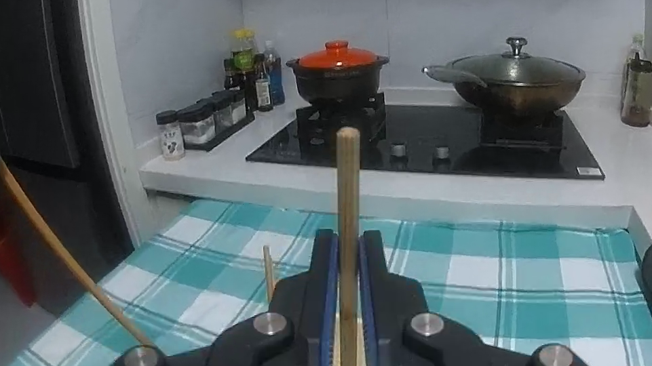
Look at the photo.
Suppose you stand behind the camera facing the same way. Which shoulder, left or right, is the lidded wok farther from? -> Left.
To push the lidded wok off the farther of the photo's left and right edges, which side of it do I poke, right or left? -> Right.
